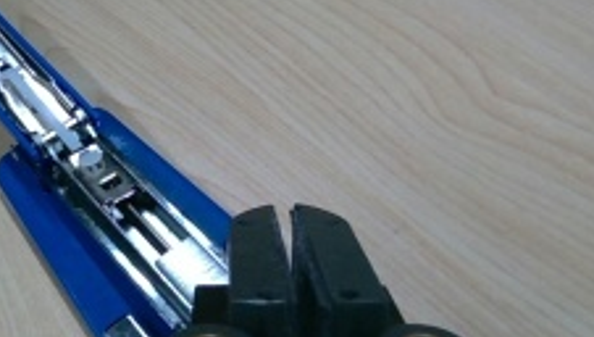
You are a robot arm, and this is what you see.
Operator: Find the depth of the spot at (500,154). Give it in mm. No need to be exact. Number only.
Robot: 216
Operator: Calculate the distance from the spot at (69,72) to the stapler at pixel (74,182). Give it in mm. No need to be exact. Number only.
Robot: 92
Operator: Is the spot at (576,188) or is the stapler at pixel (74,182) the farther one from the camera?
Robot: spot at (576,188)
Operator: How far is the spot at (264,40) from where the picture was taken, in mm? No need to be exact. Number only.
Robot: 255
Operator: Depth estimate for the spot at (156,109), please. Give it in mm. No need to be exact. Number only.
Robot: 227
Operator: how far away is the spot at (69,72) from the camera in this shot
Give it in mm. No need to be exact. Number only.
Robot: 240
